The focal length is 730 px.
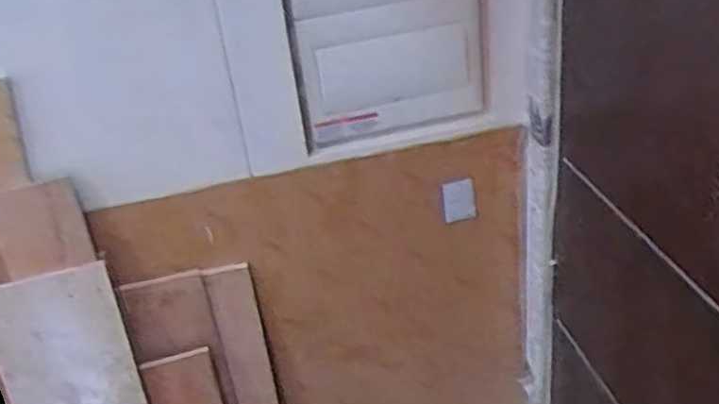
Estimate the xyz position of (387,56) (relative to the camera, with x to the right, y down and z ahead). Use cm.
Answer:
(5.5, -28.7, 143.7)

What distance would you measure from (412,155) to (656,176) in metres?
0.48

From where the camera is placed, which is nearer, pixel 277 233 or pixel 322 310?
pixel 277 233

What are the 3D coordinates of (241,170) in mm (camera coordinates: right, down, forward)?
(-243, -65, 1498)

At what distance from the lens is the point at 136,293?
58.38 inches

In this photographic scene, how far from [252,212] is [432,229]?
1.247 ft

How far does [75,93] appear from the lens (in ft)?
4.40

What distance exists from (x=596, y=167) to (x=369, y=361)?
0.72m

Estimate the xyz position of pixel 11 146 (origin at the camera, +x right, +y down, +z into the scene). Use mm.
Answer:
(-629, -100, 1324)

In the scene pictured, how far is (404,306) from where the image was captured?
1669mm

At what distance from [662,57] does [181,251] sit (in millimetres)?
951

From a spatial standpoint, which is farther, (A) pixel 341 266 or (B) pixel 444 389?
(B) pixel 444 389

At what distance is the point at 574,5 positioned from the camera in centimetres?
126.0

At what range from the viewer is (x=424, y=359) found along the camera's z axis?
1768 millimetres

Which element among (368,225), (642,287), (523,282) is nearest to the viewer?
(642,287)

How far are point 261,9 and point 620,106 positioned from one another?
2.167 ft

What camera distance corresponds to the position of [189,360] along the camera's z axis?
1525 mm

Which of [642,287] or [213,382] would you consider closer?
[642,287]

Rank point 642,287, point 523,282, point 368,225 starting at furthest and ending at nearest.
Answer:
point 523,282 > point 368,225 > point 642,287

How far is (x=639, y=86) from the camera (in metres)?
1.17

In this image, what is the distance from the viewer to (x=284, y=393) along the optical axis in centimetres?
174.8

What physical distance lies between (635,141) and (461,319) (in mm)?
654

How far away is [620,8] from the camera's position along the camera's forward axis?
45.75 inches
